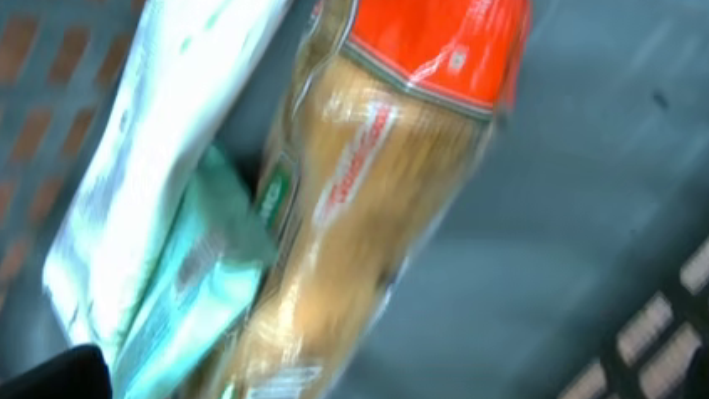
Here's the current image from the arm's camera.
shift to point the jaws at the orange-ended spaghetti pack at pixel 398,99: right 4 mm / up 18 mm
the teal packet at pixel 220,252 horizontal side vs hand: left
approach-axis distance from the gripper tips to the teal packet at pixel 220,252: 101 mm
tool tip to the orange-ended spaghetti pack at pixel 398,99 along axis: 103 mm
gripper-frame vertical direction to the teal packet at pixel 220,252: down
